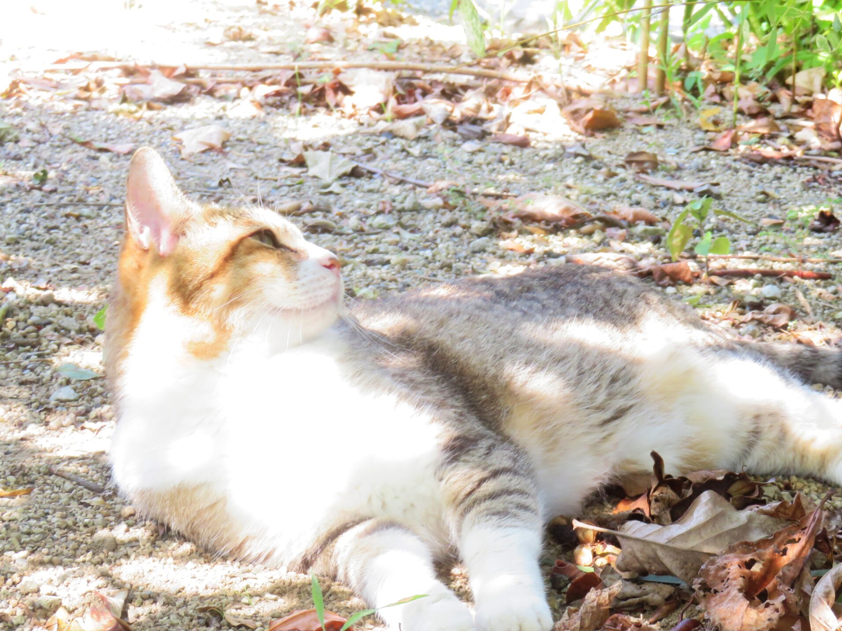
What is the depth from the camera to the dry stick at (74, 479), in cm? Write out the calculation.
Opposite edges: (48, 468), (104, 491)
Physical size parallel to the image plane ~ 20.3 cm
Size in the image = sqrt((104 - 48)**2 + (491 - 468)**2) = 61 px
Focal length ~ 940 px
Depth = focal length * physical size / size in the image = 940 * 20.3 / 61 = 312.8 cm
